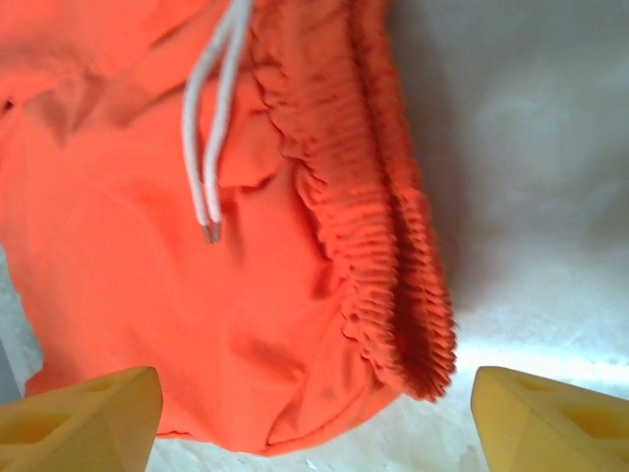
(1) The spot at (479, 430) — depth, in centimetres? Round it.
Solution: 9
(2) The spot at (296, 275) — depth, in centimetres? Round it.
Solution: 15
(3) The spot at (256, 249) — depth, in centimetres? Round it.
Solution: 16
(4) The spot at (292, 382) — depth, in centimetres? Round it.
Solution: 18
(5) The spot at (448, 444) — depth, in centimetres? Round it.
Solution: 16
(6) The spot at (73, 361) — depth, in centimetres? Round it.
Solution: 41
